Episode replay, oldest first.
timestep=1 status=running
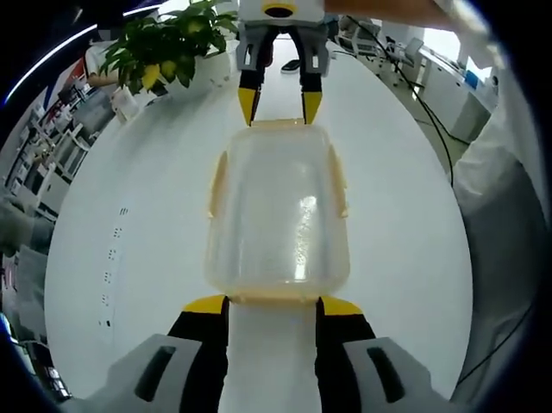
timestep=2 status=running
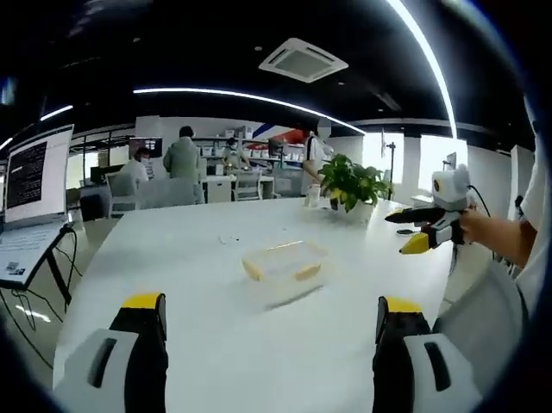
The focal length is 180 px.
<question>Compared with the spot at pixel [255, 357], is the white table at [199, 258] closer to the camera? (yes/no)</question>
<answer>No.</answer>
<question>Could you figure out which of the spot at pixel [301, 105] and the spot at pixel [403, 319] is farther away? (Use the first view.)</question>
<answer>The spot at pixel [301, 105].</answer>
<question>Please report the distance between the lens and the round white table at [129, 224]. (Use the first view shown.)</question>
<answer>245 millimetres.</answer>
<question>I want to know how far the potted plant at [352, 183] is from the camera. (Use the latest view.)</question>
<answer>770 millimetres.</answer>
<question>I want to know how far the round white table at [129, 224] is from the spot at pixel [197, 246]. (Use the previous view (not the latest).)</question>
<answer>158 millimetres.</answer>
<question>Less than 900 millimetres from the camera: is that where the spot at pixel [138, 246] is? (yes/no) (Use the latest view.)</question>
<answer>Yes.</answer>
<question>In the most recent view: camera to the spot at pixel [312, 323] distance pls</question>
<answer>268 millimetres.</answer>
